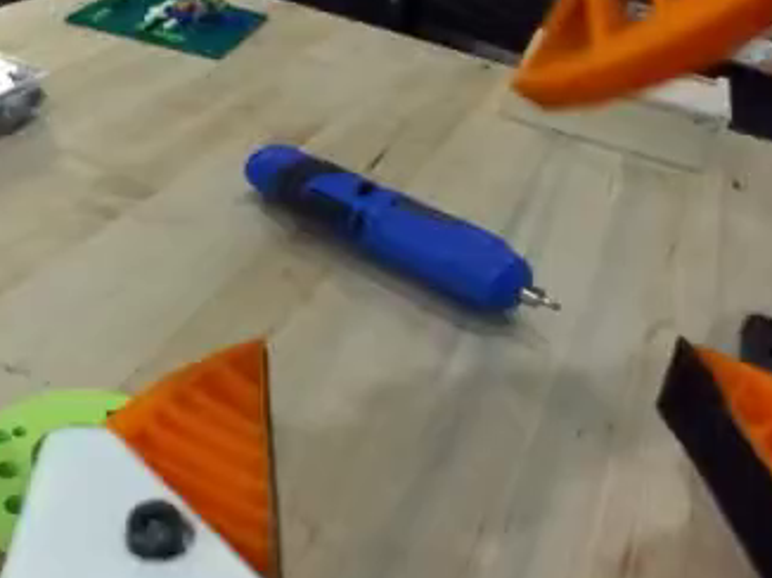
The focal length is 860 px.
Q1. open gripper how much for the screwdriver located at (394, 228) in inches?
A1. Something like 1.7 in.

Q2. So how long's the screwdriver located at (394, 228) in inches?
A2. My estimate is 8.2 in.

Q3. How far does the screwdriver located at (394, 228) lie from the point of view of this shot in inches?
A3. Its depth is about 20.0 in.

